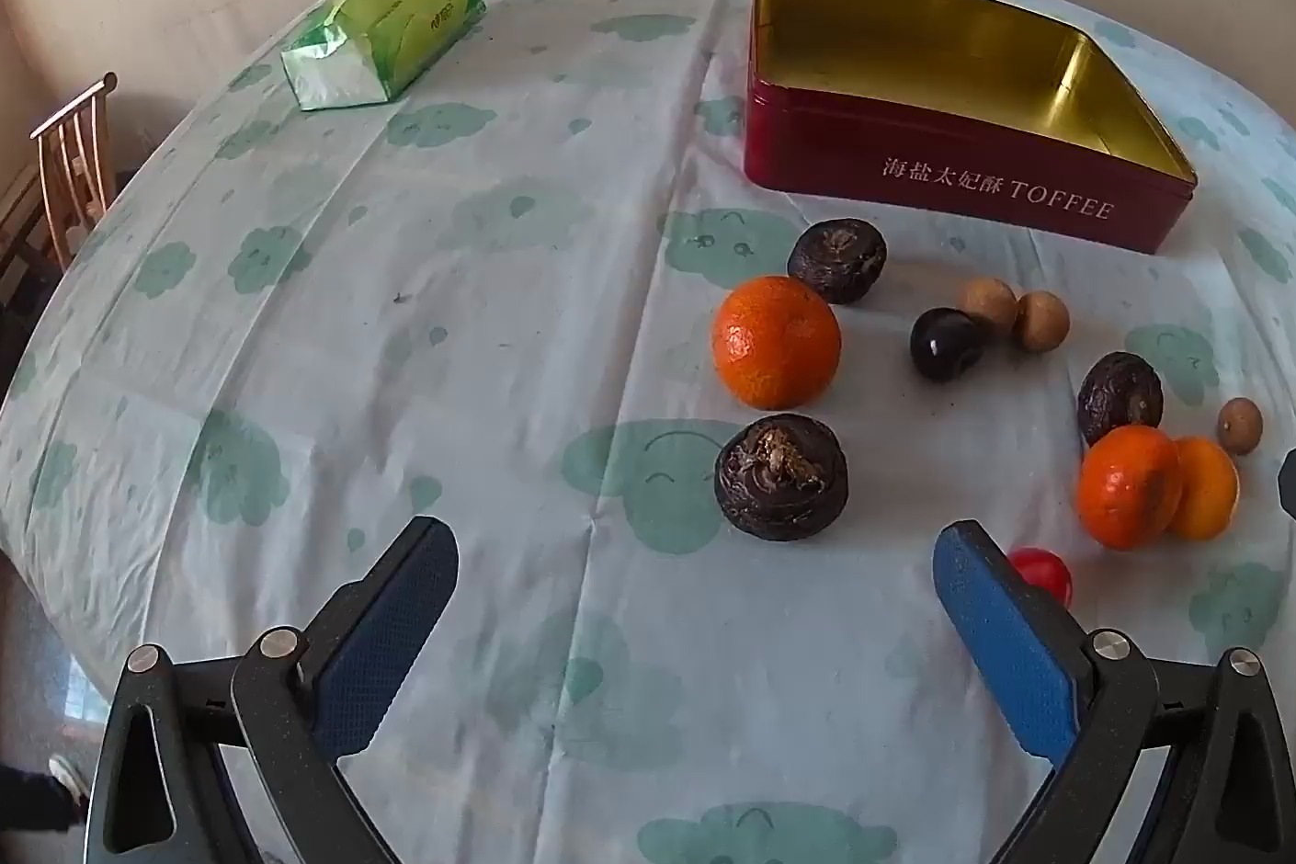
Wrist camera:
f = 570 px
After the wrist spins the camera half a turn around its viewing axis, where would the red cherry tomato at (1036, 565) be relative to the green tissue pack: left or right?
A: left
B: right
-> A
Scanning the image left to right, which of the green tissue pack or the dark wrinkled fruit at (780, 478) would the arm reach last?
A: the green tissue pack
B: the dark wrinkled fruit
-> B
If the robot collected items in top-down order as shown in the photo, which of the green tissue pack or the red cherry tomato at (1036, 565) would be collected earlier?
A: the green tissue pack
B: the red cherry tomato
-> A
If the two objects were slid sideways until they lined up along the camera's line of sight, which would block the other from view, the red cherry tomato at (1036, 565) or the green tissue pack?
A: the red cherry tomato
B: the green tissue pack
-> A
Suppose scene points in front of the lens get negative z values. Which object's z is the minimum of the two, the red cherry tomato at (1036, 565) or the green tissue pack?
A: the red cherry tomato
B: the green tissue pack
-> B
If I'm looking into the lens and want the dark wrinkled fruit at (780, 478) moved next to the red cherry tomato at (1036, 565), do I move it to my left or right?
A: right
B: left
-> B
